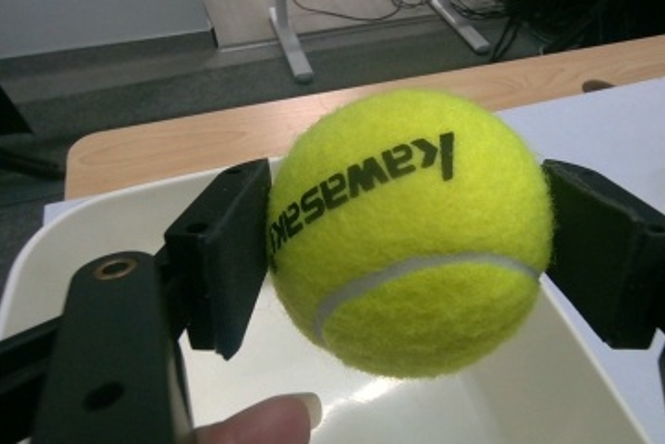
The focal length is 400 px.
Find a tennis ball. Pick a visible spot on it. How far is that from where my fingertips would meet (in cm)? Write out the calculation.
Where the fingertips would meet: at (396, 204), depth ≈ 10.8 cm
Tennis ball: at (409, 217), depth ≈ 7.8 cm
Forward = object depth - fingertip depth = 7.8 - 10.8 = -3.0 cm
Right of the fingertips ≈ 0.1 cm
Down from the fingertips ≈ 0.4 cm
Distance = sqrt(forward^2 + right^2 + down^2) = sqrt((-3.0)^2 + 0.1^2 + 0.4^2) = 3.0 cm
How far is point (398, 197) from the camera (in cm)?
7.9
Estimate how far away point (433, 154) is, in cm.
8.1
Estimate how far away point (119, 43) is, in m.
1.570
